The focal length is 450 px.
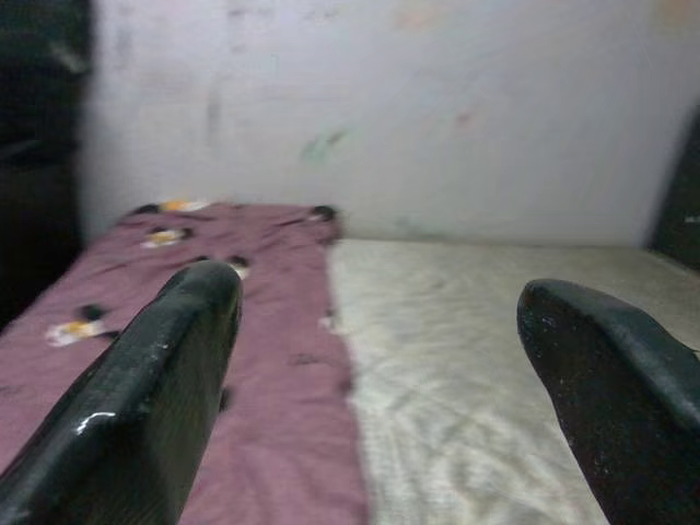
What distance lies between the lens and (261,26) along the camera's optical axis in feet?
3.695

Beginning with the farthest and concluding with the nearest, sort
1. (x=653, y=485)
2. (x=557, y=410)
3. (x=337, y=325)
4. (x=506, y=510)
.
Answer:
(x=337, y=325) > (x=506, y=510) > (x=557, y=410) > (x=653, y=485)

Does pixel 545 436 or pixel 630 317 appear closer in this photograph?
pixel 630 317

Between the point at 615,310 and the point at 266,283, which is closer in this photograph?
the point at 615,310

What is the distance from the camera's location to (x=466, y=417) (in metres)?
0.677

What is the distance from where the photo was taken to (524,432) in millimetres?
657

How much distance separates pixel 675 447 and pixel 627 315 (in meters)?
0.023

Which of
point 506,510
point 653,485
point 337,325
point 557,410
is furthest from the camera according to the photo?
point 337,325

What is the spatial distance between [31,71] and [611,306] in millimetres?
1126

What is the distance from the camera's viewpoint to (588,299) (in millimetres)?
82

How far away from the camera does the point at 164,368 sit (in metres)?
0.063

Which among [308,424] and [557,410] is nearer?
[557,410]

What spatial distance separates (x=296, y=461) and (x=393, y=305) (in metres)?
0.488

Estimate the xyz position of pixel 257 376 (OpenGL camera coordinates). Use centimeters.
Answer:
(-14.8, -17.9, -69.6)

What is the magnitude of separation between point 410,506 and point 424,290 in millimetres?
585

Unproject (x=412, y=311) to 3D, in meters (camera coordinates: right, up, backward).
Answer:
(0.131, -0.104, -0.959)

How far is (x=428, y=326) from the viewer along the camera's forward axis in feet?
2.976

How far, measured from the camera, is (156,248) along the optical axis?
1.053m

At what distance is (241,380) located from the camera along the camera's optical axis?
27.26 inches

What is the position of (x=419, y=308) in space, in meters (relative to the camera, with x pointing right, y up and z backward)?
(0.147, -0.101, -0.971)

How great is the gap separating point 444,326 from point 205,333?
2.857 feet

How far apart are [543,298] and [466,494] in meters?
0.547

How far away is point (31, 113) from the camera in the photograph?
2.896 ft
